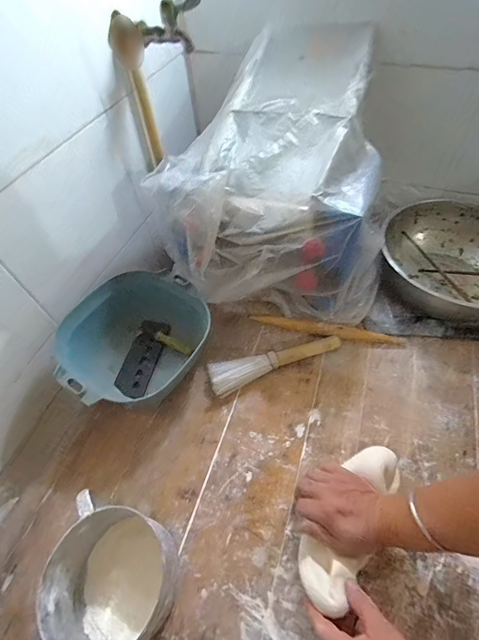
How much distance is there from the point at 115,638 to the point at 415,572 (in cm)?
38.4

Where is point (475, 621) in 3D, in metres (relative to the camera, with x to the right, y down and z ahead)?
(0.287, 0.365, 0.397)

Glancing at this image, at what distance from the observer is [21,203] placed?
0.544 metres

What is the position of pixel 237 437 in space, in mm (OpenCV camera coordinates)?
(-3, 196, 543)

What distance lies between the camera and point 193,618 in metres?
0.413

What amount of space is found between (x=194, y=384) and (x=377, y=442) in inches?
12.87

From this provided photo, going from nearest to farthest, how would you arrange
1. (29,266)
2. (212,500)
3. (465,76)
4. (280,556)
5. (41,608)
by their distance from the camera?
(41,608) → (280,556) → (212,500) → (29,266) → (465,76)

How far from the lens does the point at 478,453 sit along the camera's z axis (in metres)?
0.506

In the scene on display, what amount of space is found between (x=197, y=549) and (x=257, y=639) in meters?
0.121

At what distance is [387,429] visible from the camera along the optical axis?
0.538 meters

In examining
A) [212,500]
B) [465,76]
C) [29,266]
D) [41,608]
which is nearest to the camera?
[41,608]

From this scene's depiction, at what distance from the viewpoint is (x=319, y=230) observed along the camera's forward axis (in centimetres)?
49.4

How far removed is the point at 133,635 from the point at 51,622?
0.095 meters

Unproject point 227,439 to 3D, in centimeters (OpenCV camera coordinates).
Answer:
(-2.0, 19.7, 54.2)

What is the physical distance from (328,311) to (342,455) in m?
0.256

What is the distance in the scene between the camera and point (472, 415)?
538 millimetres

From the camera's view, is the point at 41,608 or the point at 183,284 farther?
the point at 183,284

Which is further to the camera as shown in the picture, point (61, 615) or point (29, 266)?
point (29, 266)

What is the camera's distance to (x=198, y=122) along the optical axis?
901mm

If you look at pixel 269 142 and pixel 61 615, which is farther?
pixel 269 142

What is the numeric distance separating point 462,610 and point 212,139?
0.767 meters

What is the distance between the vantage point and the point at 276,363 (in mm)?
593

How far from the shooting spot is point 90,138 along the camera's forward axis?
60.9cm
